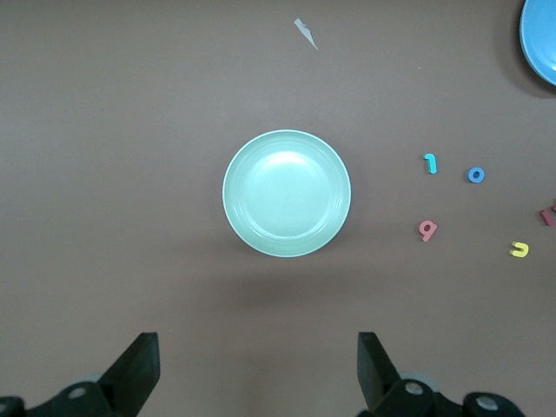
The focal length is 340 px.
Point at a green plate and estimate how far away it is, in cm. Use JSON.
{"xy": [287, 190], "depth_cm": 53.9}
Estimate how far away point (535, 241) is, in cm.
55.1
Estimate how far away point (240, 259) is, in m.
0.56
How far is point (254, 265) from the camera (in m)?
0.56
